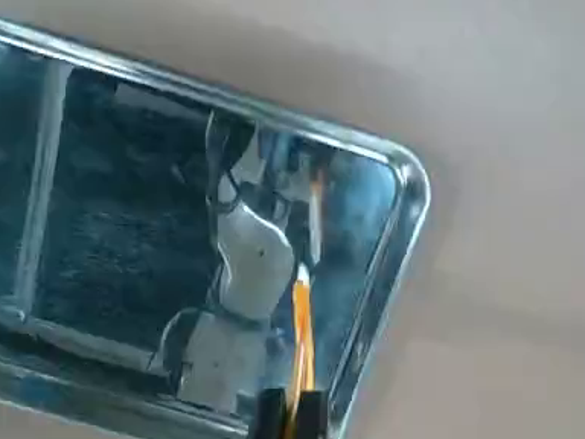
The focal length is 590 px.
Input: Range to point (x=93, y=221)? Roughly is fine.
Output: It's about 0.33 m away.
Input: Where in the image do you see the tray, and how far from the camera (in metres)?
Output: (x=145, y=221), 0.33 m
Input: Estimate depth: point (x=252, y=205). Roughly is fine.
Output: 0.32 m, roughly.
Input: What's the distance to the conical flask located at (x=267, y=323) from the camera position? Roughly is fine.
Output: No conical flask in view, so I can't say.
